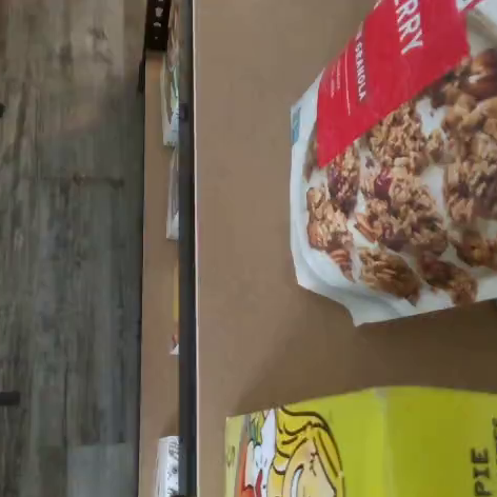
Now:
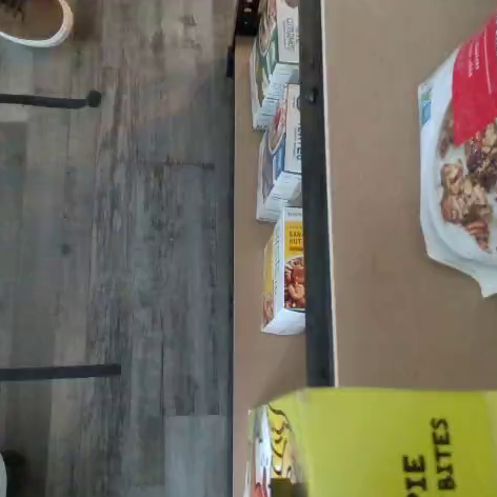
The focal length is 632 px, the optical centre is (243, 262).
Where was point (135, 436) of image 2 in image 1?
[34, 469]
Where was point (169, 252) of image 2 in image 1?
[74, 272]
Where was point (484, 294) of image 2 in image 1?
[355, 323]
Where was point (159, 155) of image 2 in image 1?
[66, 170]
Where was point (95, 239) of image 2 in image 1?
out of view
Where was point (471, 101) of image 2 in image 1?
[332, 122]
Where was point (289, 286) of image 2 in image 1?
hidden
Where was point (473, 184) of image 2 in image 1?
[334, 210]
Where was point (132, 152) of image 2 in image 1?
[36, 167]
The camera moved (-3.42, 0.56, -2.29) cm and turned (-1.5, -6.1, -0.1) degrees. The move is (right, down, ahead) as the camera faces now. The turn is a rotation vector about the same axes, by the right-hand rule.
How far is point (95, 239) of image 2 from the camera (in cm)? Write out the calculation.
In image 1: out of view, so can't triangulate
Estimated depth ≈ 105.2 cm
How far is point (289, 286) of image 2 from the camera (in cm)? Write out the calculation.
In image 1: hidden, so can't triangulate
Estimated depth ≈ 77.5 cm
